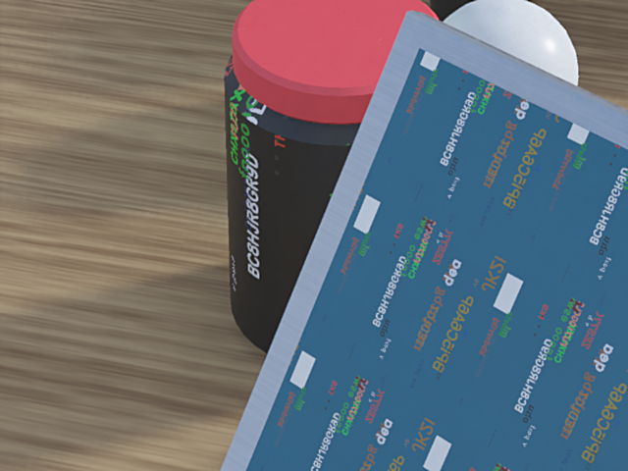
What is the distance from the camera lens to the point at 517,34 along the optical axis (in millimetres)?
722

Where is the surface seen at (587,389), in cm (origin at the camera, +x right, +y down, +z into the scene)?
(7.6, 4.3, 48.3)

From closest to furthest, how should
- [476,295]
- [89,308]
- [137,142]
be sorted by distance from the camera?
1. [476,295]
2. [89,308]
3. [137,142]

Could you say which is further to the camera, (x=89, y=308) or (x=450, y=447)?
(x=89, y=308)

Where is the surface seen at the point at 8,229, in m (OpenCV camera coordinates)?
(-0.126, -0.003, 0.722)

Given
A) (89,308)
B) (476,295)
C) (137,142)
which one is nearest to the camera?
(476,295)

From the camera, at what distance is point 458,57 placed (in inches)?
19.98

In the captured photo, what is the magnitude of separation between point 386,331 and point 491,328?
0.116 feet

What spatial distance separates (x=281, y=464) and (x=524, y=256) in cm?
10.6

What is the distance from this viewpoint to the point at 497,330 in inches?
19.64

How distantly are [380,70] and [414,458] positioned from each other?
0.457 ft

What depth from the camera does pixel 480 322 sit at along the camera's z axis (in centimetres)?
50.2

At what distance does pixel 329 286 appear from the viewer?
531 millimetres

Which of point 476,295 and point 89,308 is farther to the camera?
point 89,308

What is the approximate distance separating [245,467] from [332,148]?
112 mm

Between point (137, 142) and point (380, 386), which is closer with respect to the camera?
point (380, 386)

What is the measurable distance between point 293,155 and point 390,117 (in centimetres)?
7.6

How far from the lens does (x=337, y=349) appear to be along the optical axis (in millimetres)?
529

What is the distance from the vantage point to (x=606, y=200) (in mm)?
481

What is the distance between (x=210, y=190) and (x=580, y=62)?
0.642 feet

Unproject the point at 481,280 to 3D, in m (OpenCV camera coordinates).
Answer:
(0.048, 0.013, 0.502)

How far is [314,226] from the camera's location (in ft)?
1.992

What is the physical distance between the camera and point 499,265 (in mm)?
499
